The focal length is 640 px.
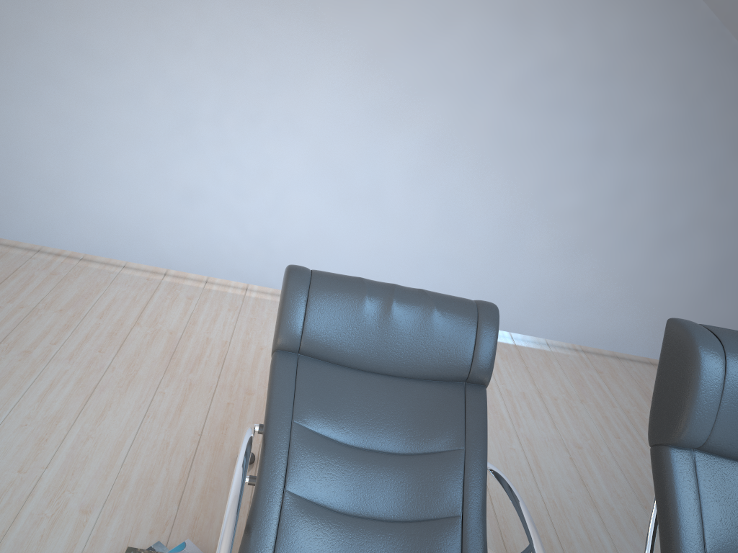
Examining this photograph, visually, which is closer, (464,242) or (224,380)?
(224,380)

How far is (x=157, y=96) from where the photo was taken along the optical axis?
349cm

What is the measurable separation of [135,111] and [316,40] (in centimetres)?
107

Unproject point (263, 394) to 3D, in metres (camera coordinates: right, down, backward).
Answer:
(-0.50, 0.56, -3.03)

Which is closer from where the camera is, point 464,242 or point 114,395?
point 114,395

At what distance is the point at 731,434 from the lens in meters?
1.54

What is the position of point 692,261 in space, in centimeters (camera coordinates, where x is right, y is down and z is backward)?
(204, -9, -403)

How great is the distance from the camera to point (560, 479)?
116 inches

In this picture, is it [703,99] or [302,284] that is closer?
[302,284]

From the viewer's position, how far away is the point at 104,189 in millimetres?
3689

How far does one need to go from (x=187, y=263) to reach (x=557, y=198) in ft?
7.45

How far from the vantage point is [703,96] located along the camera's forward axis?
142 inches

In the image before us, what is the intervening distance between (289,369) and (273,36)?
2.11 m

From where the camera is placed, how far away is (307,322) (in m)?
2.02

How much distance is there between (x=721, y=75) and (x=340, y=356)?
290cm

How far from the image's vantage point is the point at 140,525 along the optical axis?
2.20 meters

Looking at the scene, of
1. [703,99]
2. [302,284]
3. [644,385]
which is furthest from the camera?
[644,385]

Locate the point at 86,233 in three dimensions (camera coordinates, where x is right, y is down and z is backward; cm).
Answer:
(-167, -25, -379)

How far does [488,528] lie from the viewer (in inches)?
101

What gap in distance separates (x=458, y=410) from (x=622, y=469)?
61.0 inches

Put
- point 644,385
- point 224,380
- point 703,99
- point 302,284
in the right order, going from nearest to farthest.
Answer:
point 302,284 → point 224,380 → point 703,99 → point 644,385

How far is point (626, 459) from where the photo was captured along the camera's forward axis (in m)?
3.22

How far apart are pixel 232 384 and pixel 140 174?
142cm
